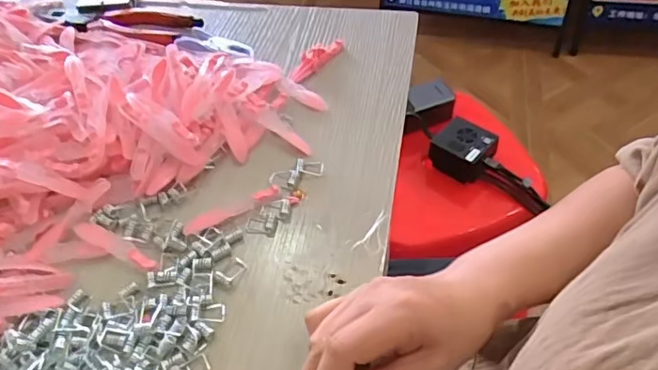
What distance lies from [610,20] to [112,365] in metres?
1.87

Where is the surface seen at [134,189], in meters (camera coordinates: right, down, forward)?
(-0.151, 0.003, 0.410)

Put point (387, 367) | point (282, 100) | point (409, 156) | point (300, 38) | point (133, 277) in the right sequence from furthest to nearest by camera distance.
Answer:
1. point (409, 156)
2. point (300, 38)
3. point (282, 100)
4. point (133, 277)
5. point (387, 367)

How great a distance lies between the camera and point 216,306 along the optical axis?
0.35 m

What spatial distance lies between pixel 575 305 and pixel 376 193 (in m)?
0.19

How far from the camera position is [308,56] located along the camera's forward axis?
1.632ft

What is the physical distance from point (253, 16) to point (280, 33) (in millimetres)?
43

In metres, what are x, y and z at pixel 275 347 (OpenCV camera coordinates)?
(-0.034, 0.103, 0.332)

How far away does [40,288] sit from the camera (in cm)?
35.7

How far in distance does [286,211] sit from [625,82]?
1630 millimetres

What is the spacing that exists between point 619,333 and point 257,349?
0.21m

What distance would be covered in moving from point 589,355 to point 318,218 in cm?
21.4

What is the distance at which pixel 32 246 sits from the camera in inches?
15.38

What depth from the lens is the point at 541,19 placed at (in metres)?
1.75

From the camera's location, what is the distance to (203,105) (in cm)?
43.3

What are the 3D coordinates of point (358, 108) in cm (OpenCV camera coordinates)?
(2.6, -6.8, 47.0)

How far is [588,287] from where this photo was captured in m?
0.24

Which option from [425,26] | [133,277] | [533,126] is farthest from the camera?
[425,26]

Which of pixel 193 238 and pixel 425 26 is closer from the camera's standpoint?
pixel 193 238

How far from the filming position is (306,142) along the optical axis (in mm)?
438

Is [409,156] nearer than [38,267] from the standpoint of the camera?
No

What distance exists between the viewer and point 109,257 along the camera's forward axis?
14.87 inches

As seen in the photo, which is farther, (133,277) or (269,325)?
(133,277)
